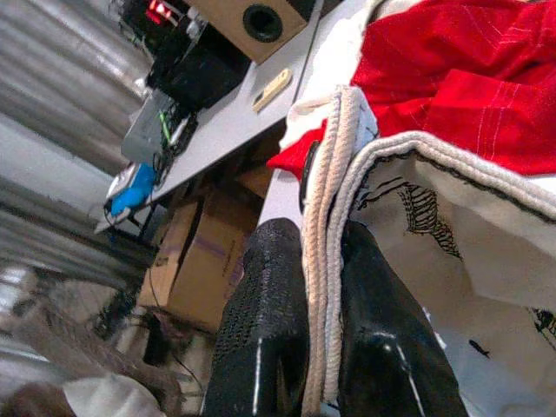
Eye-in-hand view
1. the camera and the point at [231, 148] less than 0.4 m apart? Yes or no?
no
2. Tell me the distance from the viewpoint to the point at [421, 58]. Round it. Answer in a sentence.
From the viewpoint of this photo, the point at [421, 58] is 0.40 m away.
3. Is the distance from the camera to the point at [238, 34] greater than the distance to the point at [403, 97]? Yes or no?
yes
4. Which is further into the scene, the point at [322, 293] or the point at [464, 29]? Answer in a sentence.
Of the point at [322, 293] and the point at [464, 29], the more remote from the camera is the point at [464, 29].
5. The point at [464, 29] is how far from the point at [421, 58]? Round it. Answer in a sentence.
Measured in 3D, the distance from the point at [421, 58] to the point at [464, 29] is 0.05 m.
